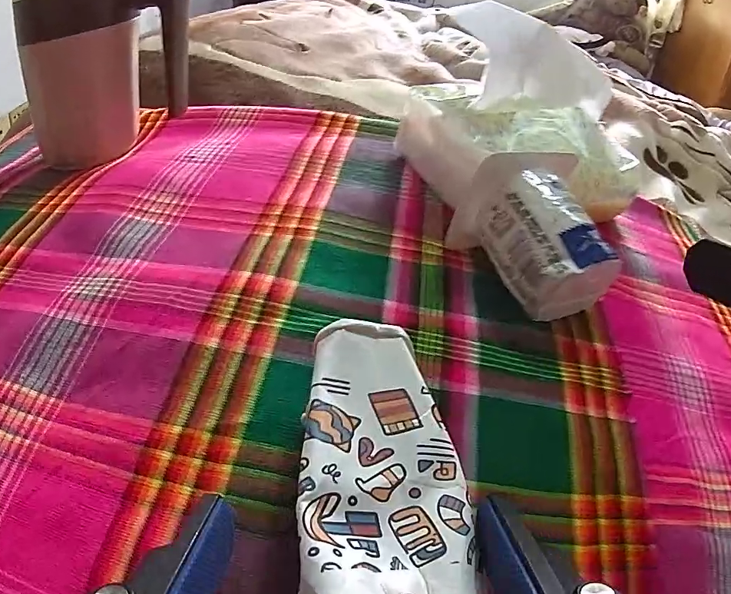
A straight line from the crushed paper cup seen at 382,492 to the surface at 701,578 would be 13.0 cm long.
The camera sees the crushed paper cup seen at 382,492 at a depth of 10.1 cm.
The direct distance between the surface at 406,526 and the surface at 114,572 works out to 8.3 cm.
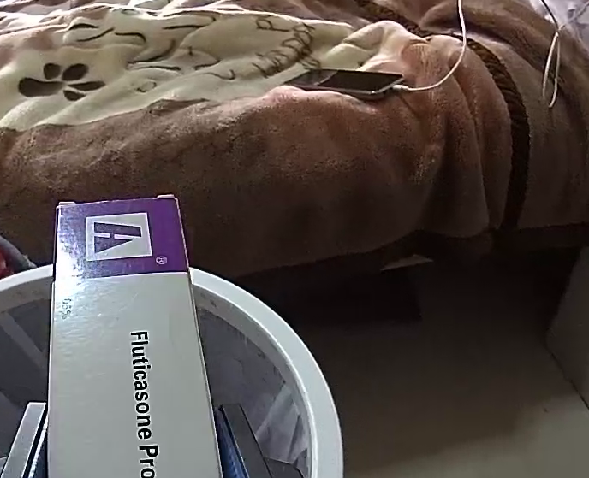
A straight line from the phone seen at 354,83 to the white bin seen at 312,399 would be 51.1 cm long.
The camera sees the white bin seen at 312,399 at a depth of 20.7 cm.
The direct distance between the bed seen at 226,83 and the surface at 463,358 works out to 58.7 cm.
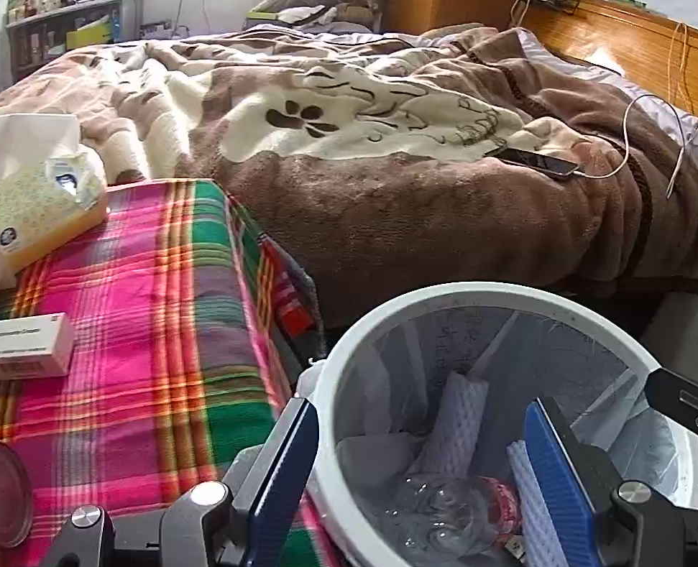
A straight line from the plaid tablecloth seen at 157,333 to the surface at 208,292 would be 4.8 cm long.
The camera sees the plaid tablecloth seen at 157,333 at a depth of 26.1 cm.
The direct distance between the surface at 108,306 and the surface at 209,190 works out to 17.4 cm.
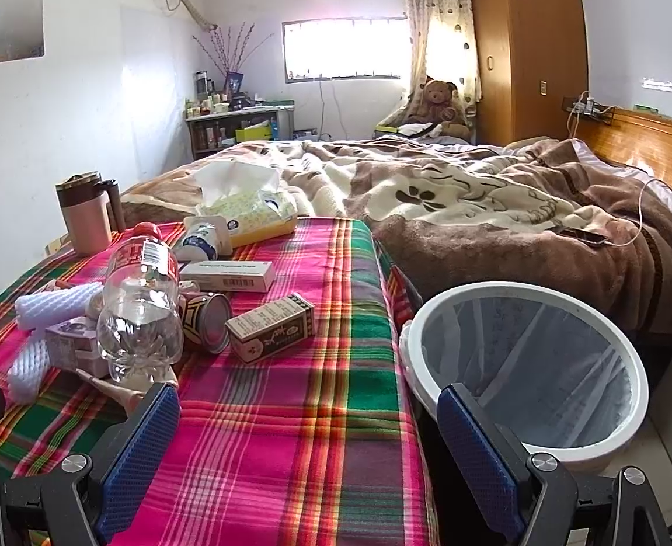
A straight line from the surface at 549,428 to the white bin seen at 526,373 would be 7.6 cm long.
The camera sees the white bin seen at 526,373 at a depth of 38.0 cm.
The direct distance between the surface at 330,35 and the surface at 304,146 works out to 152.4 cm.
